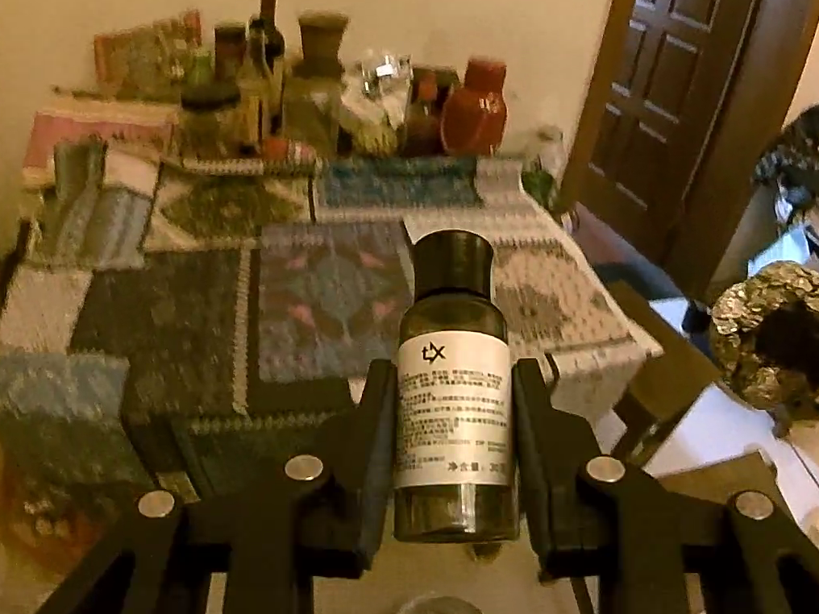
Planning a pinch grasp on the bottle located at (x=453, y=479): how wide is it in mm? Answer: about 24 millimetres
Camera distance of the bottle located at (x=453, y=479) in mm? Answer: about 92 millimetres
